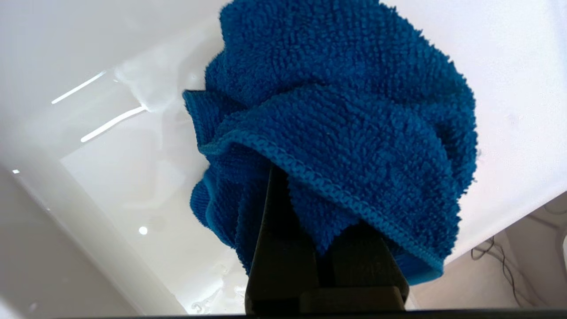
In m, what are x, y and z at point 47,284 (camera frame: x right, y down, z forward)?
(-0.141, 0.073, 0.167)

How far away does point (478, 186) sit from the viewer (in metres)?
0.209

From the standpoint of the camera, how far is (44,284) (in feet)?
0.544

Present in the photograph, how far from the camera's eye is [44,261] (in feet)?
0.562

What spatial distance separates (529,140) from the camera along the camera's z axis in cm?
20.5

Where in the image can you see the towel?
[345,115]

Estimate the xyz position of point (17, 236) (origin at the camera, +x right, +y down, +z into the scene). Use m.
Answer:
(-0.157, 0.044, 0.165)

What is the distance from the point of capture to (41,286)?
164mm

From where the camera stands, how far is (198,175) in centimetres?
18.9

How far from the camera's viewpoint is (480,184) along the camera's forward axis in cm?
20.9

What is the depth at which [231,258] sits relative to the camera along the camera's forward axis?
205mm
